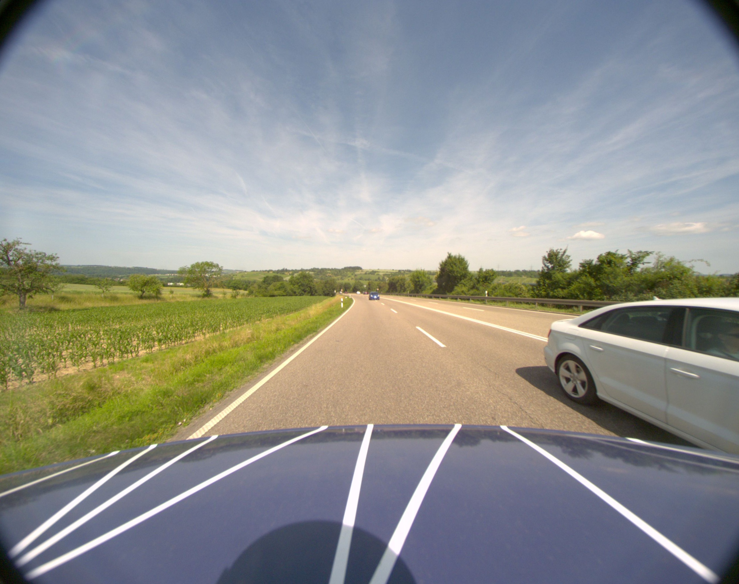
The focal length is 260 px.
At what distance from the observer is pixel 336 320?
15.3 metres

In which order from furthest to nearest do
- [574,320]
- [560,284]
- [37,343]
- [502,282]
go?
1. [502,282]
2. [560,284]
3. [37,343]
4. [574,320]

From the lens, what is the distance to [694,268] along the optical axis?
45.3 feet

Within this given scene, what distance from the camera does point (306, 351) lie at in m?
7.46

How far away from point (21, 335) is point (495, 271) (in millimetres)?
41560

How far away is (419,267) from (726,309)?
5957 cm

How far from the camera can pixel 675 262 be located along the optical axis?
548 inches

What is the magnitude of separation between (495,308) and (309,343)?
18.3m

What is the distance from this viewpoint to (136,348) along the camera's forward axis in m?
9.97

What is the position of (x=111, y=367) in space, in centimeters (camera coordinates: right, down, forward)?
(-763, 214, 763)

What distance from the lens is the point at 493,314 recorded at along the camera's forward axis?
684 inches

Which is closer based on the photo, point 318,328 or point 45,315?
point 318,328

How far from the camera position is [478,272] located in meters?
36.3

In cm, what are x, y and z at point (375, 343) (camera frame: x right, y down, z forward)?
(16, 156, 843)

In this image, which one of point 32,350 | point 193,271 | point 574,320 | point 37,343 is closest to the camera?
point 574,320

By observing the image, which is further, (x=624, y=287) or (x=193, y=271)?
(x=193, y=271)

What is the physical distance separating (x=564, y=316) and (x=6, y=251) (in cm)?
3854

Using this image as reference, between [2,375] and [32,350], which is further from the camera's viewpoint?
[32,350]

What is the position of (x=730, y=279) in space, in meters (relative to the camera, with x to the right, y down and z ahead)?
(15.23, -0.67, 10.98)

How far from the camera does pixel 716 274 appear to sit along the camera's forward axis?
41.7 ft

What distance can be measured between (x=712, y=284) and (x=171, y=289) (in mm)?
82898

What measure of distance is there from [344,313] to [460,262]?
30.9 m

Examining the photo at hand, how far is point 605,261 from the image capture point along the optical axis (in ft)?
54.9
